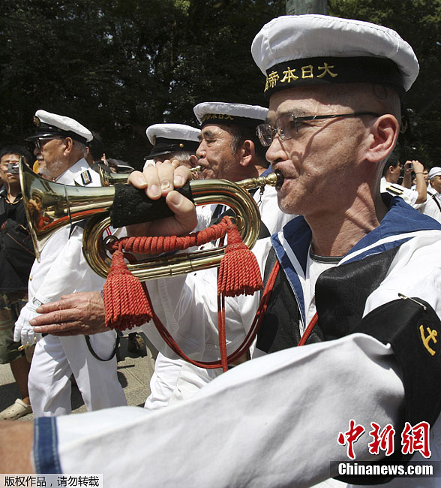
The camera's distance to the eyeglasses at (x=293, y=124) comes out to 95 centimetres.
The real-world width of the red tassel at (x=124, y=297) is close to 6 centimetres.
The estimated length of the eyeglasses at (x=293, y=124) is 17 centimetres.
